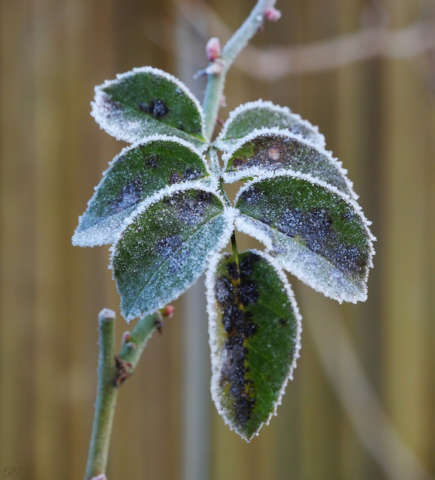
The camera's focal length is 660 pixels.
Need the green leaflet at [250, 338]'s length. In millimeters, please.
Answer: 31 mm
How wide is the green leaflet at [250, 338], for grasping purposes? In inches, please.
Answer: 0.6 in
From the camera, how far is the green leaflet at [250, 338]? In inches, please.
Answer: 4.3 in
